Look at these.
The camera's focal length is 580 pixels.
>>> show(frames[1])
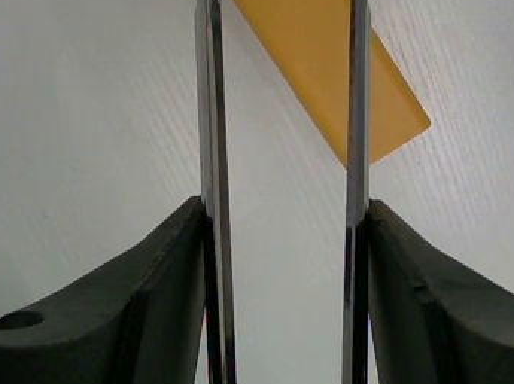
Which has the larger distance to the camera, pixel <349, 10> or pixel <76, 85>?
Pixel <76, 85>
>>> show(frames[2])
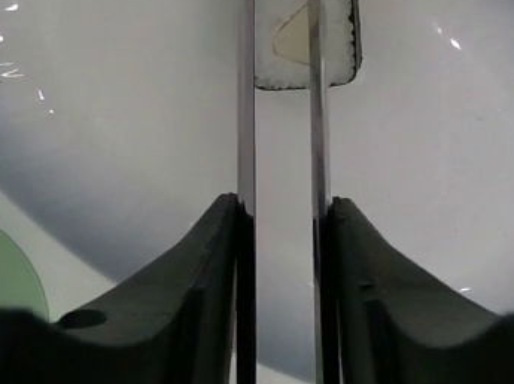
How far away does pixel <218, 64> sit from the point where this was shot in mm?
Approximately 239mm
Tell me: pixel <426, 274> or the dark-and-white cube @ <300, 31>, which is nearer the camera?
Pixel <426, 274>
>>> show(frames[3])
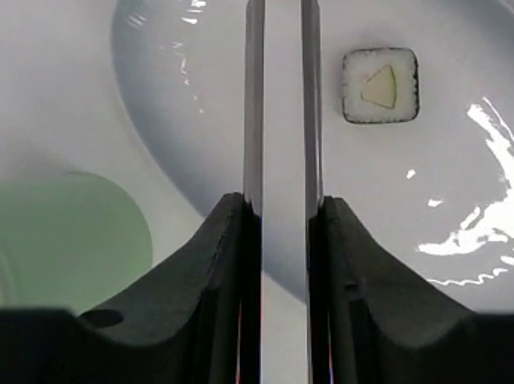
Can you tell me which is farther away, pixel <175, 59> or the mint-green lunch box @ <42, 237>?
Pixel <175, 59>
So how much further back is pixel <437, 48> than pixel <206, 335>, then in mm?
Approximately 245mm
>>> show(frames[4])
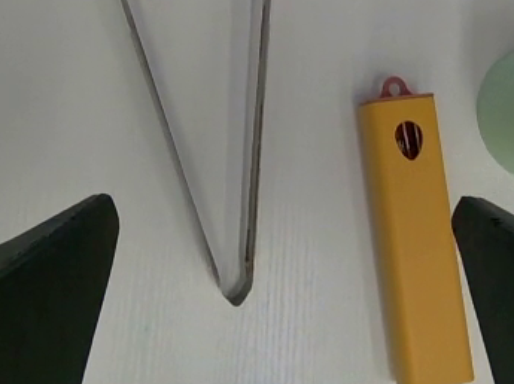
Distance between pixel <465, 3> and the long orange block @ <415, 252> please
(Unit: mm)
Approximately 196mm
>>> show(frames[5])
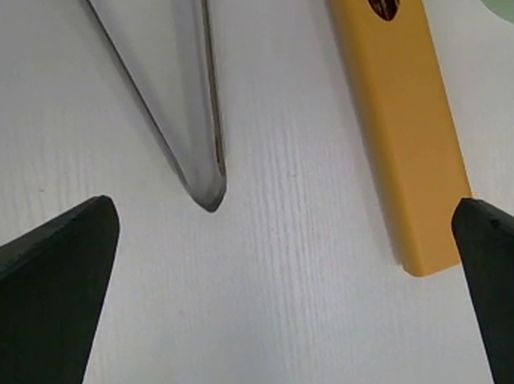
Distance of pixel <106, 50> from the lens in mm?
Approximately 335mm
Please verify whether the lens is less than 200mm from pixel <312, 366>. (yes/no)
No
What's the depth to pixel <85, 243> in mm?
Approximately 131mm
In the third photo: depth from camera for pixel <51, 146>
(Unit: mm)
Approximately 386mm
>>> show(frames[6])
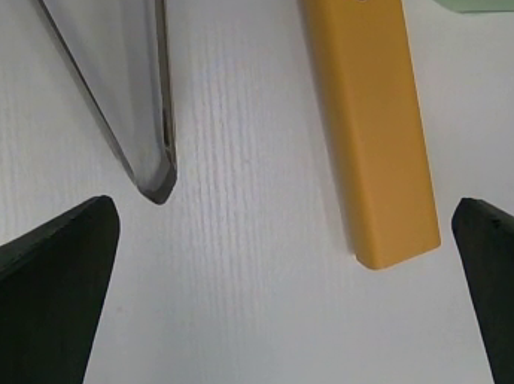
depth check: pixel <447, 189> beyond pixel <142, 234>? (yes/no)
Yes
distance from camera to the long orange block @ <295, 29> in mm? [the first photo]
Approximately 277mm
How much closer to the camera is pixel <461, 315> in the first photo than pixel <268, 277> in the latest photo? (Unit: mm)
276mm
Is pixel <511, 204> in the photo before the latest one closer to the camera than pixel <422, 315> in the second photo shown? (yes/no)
No
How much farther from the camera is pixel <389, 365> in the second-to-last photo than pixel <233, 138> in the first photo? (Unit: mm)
63mm
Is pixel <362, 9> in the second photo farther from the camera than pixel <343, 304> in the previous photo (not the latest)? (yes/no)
No
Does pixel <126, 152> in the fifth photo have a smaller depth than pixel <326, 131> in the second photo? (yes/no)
No
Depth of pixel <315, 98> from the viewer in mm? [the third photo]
Approximately 336mm
